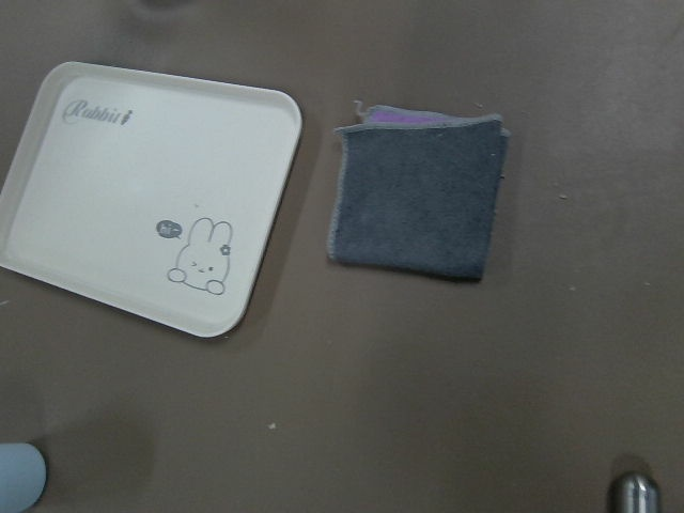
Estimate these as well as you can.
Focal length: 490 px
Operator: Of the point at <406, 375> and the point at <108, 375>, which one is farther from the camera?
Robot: The point at <108, 375>
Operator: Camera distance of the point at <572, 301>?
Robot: About 34.4 centimetres
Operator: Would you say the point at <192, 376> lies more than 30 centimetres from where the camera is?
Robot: Yes
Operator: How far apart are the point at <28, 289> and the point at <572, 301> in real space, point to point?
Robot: About 49.4 centimetres
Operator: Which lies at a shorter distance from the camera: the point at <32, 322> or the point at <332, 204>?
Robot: The point at <332, 204>
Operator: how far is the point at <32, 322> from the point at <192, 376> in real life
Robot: About 19.0 centimetres
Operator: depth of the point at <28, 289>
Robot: About 48.9 centimetres
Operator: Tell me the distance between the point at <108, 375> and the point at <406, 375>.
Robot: About 27.0 centimetres
